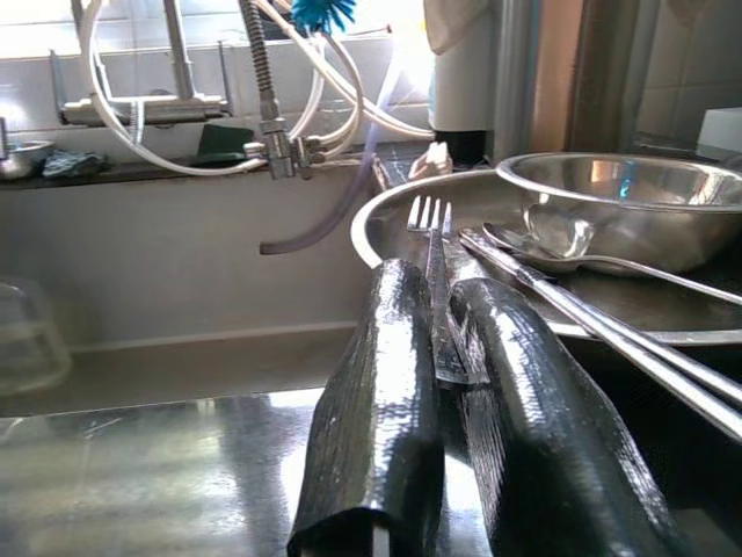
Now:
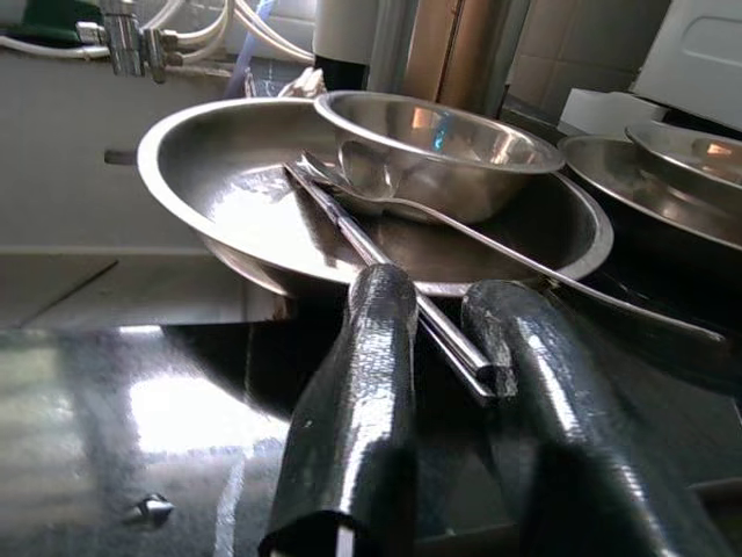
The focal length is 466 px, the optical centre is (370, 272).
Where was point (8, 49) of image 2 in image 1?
[189, 176]
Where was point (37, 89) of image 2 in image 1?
[209, 203]
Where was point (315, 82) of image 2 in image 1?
[444, 155]
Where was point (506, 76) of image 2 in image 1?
[637, 113]
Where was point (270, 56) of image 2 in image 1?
[390, 140]
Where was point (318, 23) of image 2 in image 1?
[434, 103]
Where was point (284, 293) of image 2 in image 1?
hidden
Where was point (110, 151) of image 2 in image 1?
[264, 243]
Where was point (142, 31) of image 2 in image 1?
[292, 141]
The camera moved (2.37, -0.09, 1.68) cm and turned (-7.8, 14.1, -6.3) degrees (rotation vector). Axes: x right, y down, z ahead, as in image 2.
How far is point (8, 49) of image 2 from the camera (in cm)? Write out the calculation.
Match in image 1: (189, 176)
Lens distortion: small
With the camera's turn undone = (189, 176) rotated by (7.8, -14.1, 6.3) degrees = (46, 58)
Parallax in x = 46 - 8 = 38 px
Pixels from centre = 46 - 370 = -324 px
Depth = (focal length * move right - pixels from centre * move ahead) / parallax = (466 * 2.37 - (-324) * 1.68) / 38 = (1104.42 - (-544.32)) / 38 = 1648.74 / 38 = 43.4 cm
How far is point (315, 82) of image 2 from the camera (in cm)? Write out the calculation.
Match in image 1: (444, 155)
Lens distortion: small
With the camera's turn undone = (444, 155) rotated by (7.8, -14.1, 6.3) degrees = (346, 89)
Parallax in x = 346 - 315 = 31 px
Pixels from centre = 346 - 370 = -24 px
Depth = (focal length * move right - pixels from centre * move ahead) / parallax = (466 * 2.37 - (-24) * 1.68) / 31 = (1104.42 - (-40.32)) / 31 = 1144.74 / 31 = 36.9 cm
